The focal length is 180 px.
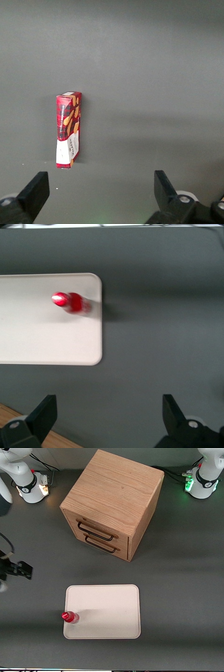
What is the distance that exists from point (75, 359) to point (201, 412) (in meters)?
0.409

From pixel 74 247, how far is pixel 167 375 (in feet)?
1.520

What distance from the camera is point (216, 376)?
1.679ft

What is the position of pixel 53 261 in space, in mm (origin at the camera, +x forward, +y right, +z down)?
(533, -173, -218)

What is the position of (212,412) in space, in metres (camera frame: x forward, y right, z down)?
(0.520, 0.301, 0.228)

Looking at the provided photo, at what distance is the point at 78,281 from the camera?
0.529 meters

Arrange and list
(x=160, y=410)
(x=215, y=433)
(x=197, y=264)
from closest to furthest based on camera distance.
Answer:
(x=215, y=433), (x=197, y=264), (x=160, y=410)

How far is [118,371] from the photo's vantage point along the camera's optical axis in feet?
1.764

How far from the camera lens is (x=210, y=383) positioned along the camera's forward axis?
0.515m

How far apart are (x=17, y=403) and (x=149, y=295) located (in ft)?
1.728

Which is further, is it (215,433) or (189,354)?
(189,354)

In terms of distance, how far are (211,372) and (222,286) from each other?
25.1 cm

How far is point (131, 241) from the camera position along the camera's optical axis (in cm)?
50.9

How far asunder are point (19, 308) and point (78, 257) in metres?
0.235

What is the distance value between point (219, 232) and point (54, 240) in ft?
1.544

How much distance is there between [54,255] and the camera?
53.2cm

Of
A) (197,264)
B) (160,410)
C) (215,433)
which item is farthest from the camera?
(160,410)

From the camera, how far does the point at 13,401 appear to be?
576 millimetres

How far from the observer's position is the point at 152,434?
541 millimetres

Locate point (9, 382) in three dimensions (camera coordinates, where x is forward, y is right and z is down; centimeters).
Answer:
(57.2, -32.1, 14.4)

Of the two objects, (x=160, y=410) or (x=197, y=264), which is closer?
(x=197, y=264)

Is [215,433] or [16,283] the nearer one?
[215,433]

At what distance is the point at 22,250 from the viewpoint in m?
0.539
